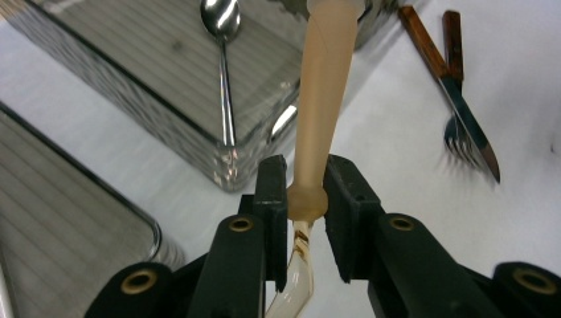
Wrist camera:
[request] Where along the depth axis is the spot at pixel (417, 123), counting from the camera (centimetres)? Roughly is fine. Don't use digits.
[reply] Twenty-five centimetres
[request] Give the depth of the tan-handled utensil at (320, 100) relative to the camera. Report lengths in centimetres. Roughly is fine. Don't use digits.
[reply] Eight centimetres
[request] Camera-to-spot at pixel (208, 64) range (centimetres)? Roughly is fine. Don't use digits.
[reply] Twenty-five centimetres
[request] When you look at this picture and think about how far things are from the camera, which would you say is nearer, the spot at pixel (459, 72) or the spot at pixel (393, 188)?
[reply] The spot at pixel (393, 188)
